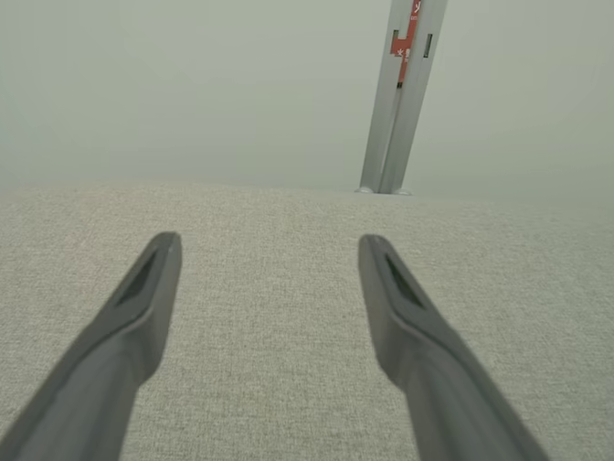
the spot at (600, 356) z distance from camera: 0.30 m.
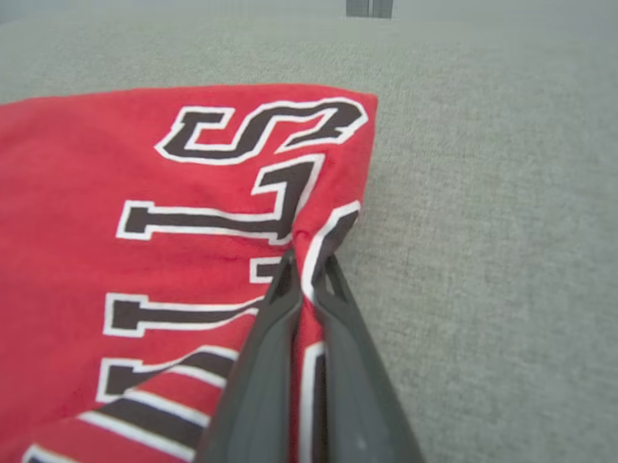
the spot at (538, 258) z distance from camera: 0.12 m.
